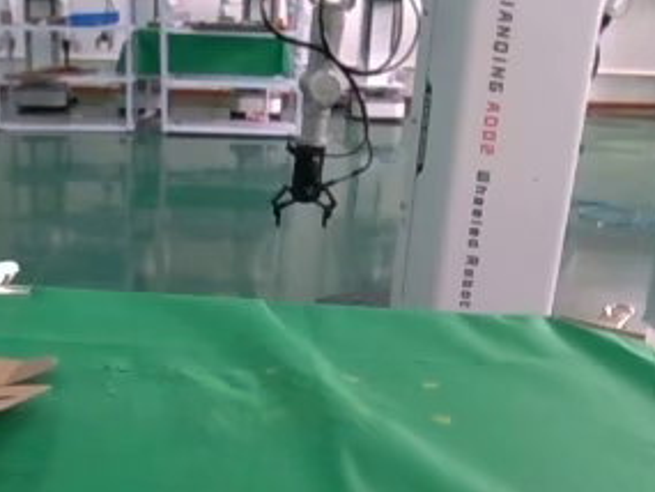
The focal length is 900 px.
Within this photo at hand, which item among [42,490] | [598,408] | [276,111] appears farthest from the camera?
[276,111]

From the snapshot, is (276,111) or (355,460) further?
(276,111)

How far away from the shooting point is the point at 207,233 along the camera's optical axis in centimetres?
302.8

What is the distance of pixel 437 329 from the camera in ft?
2.48

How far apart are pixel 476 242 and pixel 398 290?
0.679 ft

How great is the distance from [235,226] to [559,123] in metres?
1.71

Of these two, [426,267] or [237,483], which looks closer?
[237,483]

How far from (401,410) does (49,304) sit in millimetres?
326

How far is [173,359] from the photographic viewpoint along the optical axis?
0.66 meters

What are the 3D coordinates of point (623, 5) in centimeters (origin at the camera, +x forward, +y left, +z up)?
(512.7, -151.1, 122.2)

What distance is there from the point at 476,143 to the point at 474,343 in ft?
2.85

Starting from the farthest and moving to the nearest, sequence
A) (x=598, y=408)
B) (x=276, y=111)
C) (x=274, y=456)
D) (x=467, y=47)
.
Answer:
1. (x=276, y=111)
2. (x=467, y=47)
3. (x=598, y=408)
4. (x=274, y=456)

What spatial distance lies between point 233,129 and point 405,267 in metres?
2.75

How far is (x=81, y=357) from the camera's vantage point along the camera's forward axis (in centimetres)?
64.8

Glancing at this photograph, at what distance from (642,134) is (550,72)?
3.81 m

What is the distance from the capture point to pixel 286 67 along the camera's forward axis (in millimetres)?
4306

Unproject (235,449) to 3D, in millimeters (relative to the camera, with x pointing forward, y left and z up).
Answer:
(532, 55, -122)

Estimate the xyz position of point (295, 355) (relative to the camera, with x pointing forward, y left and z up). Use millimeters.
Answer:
(680, 25, -83)

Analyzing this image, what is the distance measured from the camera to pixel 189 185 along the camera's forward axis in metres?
3.60

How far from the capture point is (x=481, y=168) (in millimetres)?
1574

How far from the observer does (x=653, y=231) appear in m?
3.61

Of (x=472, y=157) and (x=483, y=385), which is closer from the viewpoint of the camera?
(x=483, y=385)

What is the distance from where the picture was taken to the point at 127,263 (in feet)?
8.70
